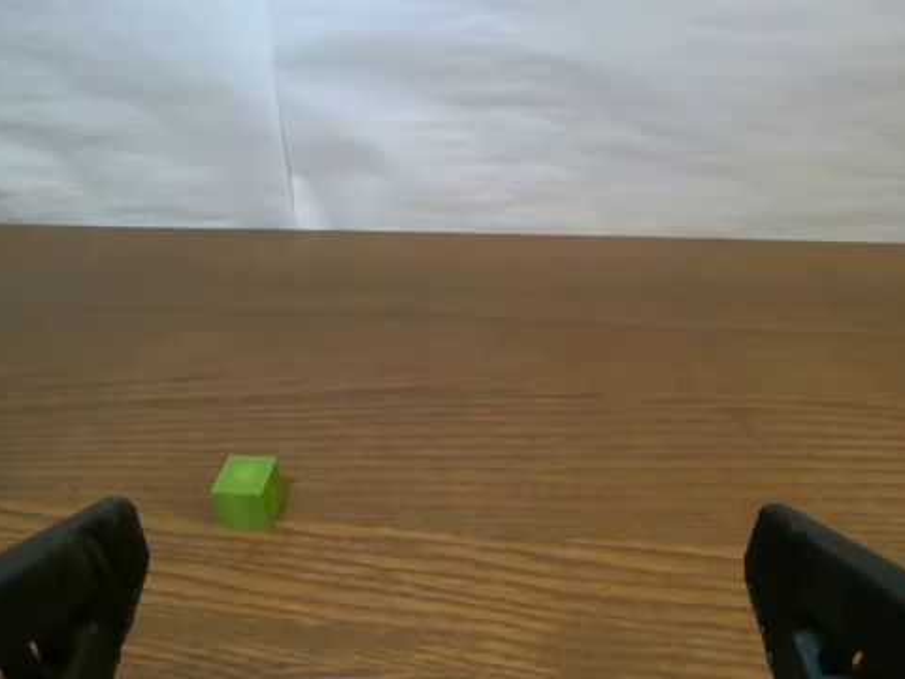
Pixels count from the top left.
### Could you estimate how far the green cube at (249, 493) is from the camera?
30.5cm

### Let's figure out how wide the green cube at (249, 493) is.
3.7cm

